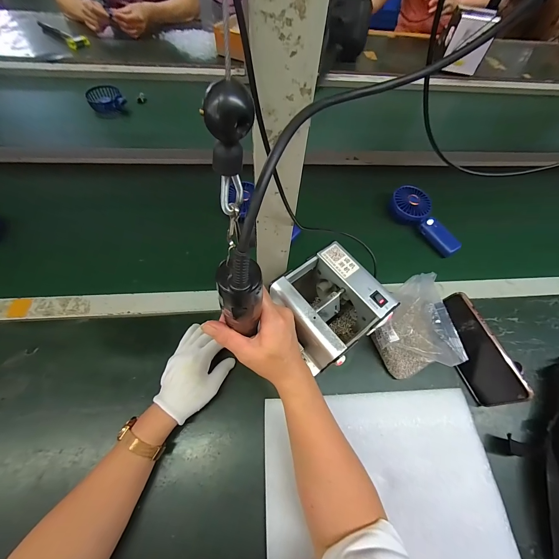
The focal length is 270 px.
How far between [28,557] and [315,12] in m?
0.535

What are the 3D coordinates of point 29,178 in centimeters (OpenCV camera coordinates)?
(-59.9, -24.3, 65.7)

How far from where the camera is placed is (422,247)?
0.636 m

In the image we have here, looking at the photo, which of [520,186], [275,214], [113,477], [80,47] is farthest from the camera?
[520,186]

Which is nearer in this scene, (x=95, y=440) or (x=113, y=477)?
(x=113, y=477)

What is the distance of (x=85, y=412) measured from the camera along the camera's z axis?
0.395 meters

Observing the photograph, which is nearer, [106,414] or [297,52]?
[297,52]

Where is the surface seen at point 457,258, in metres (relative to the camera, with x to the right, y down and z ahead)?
(0.887, -0.103, 1.367)

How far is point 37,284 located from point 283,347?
941 mm

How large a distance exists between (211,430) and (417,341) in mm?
349

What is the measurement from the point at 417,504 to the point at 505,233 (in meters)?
1.203

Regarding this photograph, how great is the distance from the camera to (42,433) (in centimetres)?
38.2

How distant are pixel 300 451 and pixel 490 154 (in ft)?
3.467

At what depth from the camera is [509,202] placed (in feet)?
3.648

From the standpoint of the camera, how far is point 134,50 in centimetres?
95.5

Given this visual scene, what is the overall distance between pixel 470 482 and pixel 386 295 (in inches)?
11.34

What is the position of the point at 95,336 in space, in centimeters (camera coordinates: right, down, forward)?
(-29.4, 9.1, 43.8)

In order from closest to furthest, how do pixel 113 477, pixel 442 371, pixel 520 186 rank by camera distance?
pixel 113 477
pixel 442 371
pixel 520 186

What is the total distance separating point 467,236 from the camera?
1.307m

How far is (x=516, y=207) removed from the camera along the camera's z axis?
1.098 m

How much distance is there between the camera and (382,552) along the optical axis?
277 mm

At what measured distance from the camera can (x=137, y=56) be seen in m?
0.971
